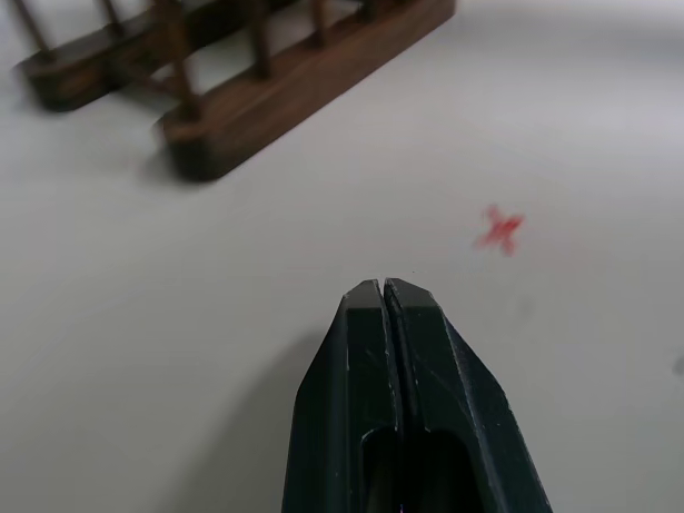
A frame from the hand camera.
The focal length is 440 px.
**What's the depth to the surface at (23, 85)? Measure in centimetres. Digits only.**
22.2

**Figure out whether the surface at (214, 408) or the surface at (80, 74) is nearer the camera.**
surface at (214, 408)

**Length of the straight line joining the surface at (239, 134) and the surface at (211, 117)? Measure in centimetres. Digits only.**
1.1

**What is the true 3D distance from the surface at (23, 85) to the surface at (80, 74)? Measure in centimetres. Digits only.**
5.2

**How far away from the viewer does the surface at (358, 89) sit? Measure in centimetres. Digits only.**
21.1

